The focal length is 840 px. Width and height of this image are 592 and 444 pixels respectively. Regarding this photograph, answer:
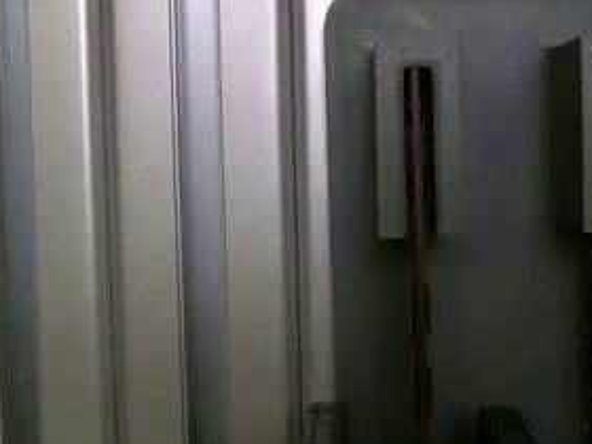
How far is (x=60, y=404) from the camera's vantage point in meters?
0.181

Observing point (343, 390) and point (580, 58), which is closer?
point (580, 58)

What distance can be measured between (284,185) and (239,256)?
18 millimetres

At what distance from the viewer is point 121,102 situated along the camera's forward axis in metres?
0.174

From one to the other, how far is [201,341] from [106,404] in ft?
0.079

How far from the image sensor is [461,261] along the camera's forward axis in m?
0.167

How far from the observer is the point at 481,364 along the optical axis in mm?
169

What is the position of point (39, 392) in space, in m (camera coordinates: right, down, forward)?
(-0.054, 0.036, 0.182)

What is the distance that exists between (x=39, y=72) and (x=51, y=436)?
0.076 meters

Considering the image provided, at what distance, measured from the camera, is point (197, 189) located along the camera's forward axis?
0.175 meters

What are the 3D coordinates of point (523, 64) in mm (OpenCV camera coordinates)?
(45, -31, 162)

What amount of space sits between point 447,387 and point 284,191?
5.2 cm

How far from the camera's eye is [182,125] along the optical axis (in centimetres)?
17.4

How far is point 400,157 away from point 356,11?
0.115ft

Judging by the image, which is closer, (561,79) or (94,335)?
(561,79)

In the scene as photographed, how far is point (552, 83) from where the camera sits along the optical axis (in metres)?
0.161

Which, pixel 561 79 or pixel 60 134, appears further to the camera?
pixel 60 134

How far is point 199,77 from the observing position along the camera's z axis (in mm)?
173

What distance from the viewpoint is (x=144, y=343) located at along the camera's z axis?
0.179 metres

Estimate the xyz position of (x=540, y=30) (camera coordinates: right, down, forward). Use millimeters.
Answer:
(49, -38, 161)

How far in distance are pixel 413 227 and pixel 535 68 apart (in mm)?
40
